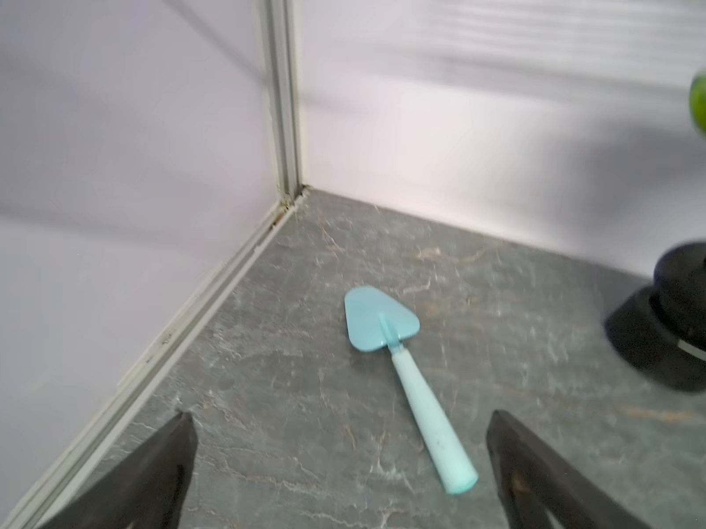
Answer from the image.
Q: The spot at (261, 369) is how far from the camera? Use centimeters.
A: approximately 29.1cm
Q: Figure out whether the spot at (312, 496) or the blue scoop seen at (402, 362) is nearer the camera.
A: the spot at (312, 496)
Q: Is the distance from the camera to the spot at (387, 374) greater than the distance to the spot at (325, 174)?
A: no
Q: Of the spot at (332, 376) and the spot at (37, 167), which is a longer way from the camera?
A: the spot at (332, 376)
